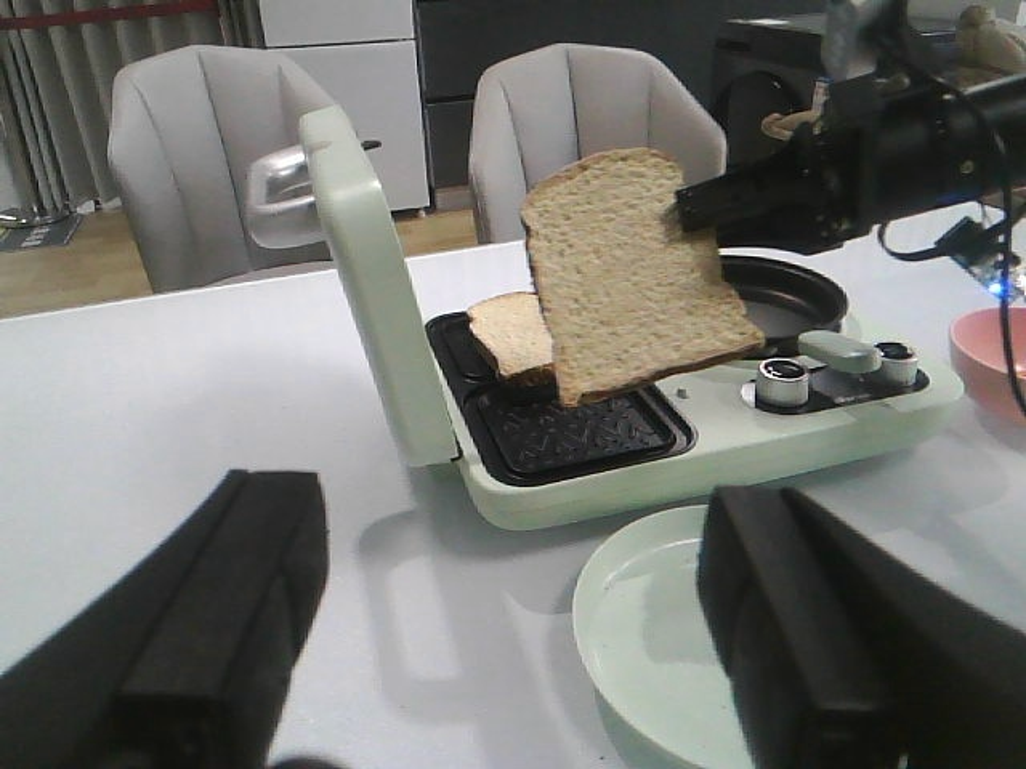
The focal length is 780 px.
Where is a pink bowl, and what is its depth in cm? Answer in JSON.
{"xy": [985, 380], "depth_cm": 56.3}
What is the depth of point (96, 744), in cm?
6.2
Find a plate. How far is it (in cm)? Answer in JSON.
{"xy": [643, 636], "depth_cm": 42.2}
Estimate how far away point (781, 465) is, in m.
0.50
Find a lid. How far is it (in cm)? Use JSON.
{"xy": [355, 212], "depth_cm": 34.3}
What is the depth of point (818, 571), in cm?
9.2
